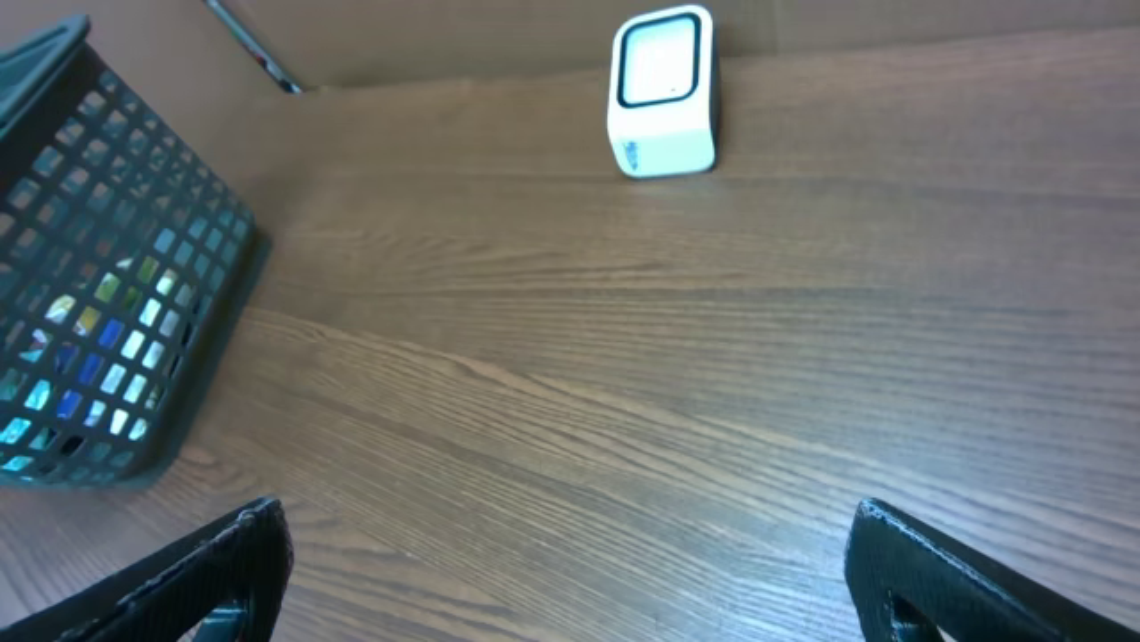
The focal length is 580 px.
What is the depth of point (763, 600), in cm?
33.0
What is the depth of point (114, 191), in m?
0.55
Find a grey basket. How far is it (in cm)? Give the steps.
Position in the image: (129, 232)
Edges: (128, 90), (128, 478)
Apparent size = 478 - 90 = 388 px
True size ≈ 38.5 cm
Depth = focal length × true size / apparent size = 580 × 38.5 / 388 = 57.6 cm
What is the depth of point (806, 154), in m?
0.48
